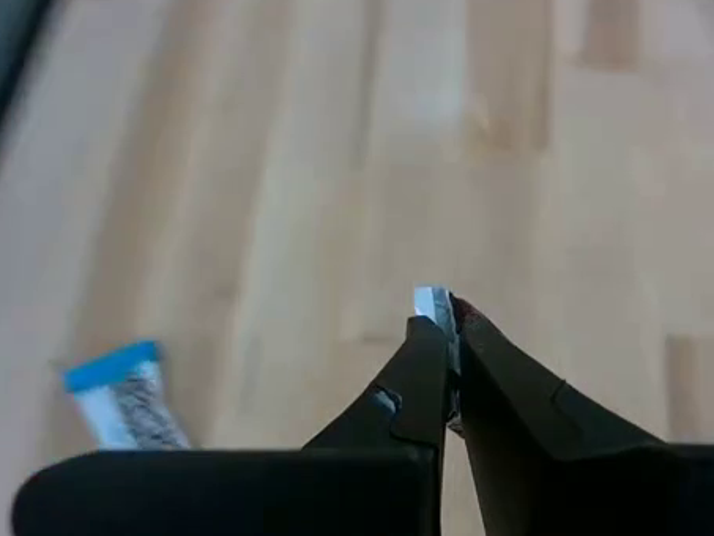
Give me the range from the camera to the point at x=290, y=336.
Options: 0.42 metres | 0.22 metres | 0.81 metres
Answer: 0.22 metres
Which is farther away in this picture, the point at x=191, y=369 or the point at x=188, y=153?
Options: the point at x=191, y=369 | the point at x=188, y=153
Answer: the point at x=188, y=153
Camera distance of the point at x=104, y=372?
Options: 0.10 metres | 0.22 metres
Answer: 0.22 metres
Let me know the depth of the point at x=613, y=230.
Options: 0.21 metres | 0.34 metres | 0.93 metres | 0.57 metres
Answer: 0.21 metres
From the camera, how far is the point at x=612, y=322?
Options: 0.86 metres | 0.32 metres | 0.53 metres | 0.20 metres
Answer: 0.20 metres
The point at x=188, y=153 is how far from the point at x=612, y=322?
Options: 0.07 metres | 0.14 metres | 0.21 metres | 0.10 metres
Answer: 0.21 metres
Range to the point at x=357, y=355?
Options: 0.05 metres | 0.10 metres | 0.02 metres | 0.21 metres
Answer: 0.21 metres
